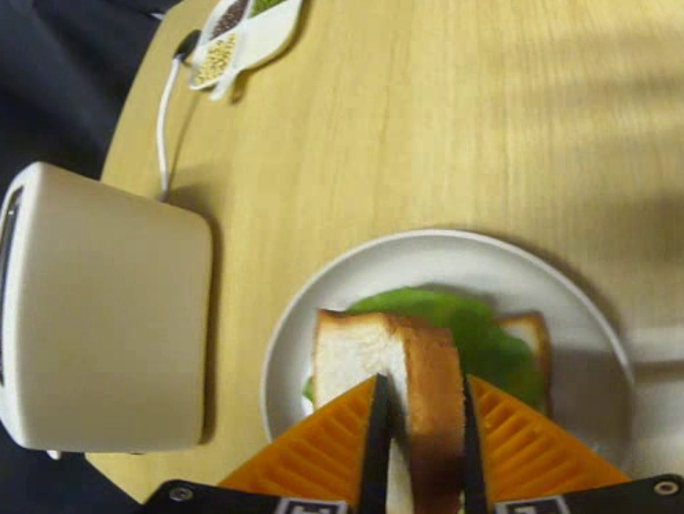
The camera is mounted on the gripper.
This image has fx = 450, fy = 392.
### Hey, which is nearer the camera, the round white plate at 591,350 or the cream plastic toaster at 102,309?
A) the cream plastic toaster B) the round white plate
B

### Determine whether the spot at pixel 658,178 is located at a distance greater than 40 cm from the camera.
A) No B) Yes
A

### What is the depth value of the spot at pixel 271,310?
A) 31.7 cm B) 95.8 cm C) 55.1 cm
A

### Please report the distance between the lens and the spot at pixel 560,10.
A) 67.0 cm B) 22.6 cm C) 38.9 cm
B

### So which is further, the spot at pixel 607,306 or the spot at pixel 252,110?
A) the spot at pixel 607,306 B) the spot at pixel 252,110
B

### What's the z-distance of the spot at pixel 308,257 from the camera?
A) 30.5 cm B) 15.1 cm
A

